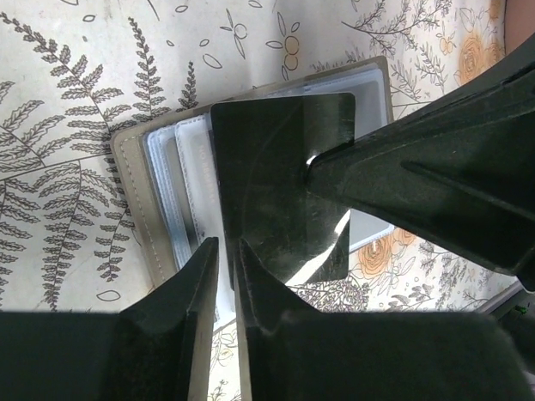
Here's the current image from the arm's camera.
What side-to-side motion aligns the claw with the dark glossy card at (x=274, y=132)?
2 cm right
What's the remaining forward stroke to the dark glossy card?
3 cm
